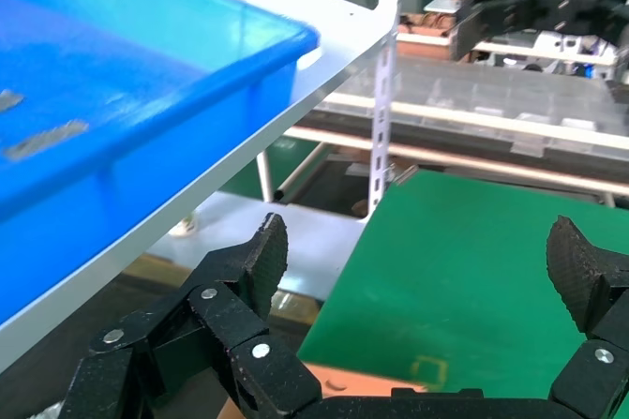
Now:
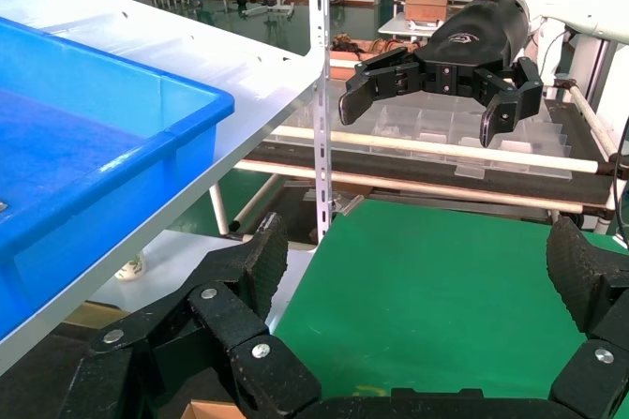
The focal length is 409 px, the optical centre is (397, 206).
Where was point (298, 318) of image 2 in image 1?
[353, 284]
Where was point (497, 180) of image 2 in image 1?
[556, 159]
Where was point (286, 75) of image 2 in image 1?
[355, 28]
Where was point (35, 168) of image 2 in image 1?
[115, 98]
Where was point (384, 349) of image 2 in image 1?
[443, 320]
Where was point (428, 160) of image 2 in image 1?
[483, 135]
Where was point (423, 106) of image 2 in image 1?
[477, 80]
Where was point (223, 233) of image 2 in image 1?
[268, 201]
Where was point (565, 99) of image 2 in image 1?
[628, 81]
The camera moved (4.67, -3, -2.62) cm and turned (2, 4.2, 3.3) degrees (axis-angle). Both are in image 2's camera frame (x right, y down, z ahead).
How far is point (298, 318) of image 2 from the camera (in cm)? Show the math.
Match in image 1: (353, 284)
Lens distortion: small
Without the rotation = (353, 284) rotated by (-2, -4.2, -3.3) degrees = (327, 303)
Parallax in x = 327 - 298 = 29 px
Pixels from centre = 327 - 397 = -70 px
Depth = (focal length * move right - pixels from centre * move ahead) / parallax = (409 * 4.67 - (-70) * (-2.62)) / 29 = (1910.03 - 183.4) / 29 = 1726.63 / 29 = 59.5 cm
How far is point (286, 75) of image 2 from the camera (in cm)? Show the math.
Match in image 1: (355, 28)
Lens distortion: small
Without the rotation = (355, 28) rotated by (-2, -4.2, -3.3) degrees = (315, 46)
Parallax in x = 315 - 286 = 29 px
Pixels from centre = 315 - 397 = -82 px
Depth = (focal length * move right - pixels from centre * move ahead) / parallax = (409 * 4.67 - (-82) * (-2.62)) / 29 = (1910.03 - 214.84) / 29 = 1695.19 / 29 = 58.5 cm
